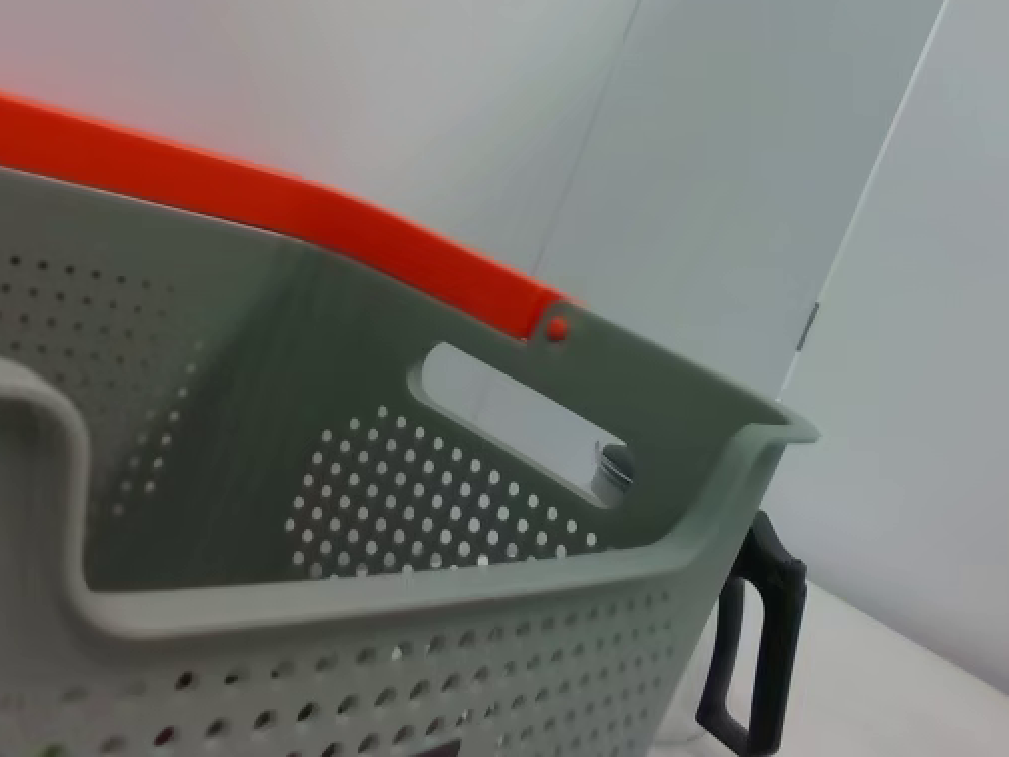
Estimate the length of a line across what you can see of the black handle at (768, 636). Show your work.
Actual size: about 3.8 cm
Endpoints: (718, 627), (797, 642)
Size in the image = sqrt((797 - 718)^2 + (642 - 627)^2) = 80 px
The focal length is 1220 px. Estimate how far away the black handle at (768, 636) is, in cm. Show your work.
Distance from the camera = focal length * actual size / size in the image = 1220 * 3.8 / 80 = 58.0 cm
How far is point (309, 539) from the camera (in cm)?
50.1
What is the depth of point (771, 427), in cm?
35.0
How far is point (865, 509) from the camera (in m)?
0.96
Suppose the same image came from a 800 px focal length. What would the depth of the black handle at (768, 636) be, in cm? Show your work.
Distance from the camera = focal length * actual size / size in the image = 800 * 3.8 / 80 = 38.0 cm
